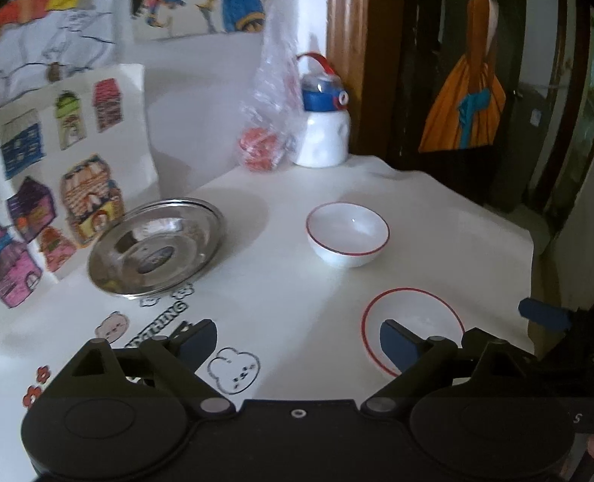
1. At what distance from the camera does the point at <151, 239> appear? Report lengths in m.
0.307 meters
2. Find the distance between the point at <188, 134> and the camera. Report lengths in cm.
37.2 centimeters
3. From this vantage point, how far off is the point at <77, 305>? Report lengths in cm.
23.7 centimeters
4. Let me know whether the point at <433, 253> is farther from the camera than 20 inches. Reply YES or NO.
NO
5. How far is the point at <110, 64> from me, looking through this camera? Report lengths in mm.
224 millimeters
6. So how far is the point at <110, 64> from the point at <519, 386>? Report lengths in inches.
16.0 inches
